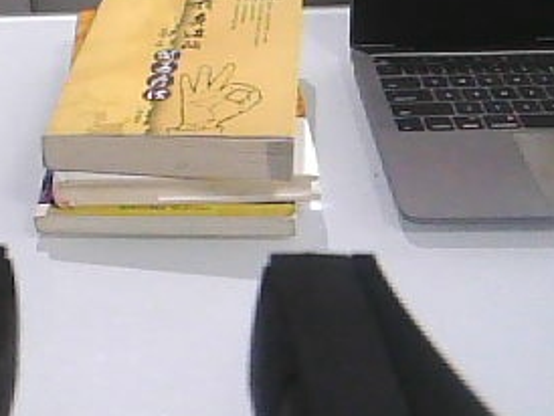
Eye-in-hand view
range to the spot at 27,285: 0.55 m
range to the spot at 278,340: 0.10 m
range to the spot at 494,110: 0.70 m
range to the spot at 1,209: 0.61 m
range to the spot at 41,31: 0.79 m
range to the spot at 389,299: 0.11 m
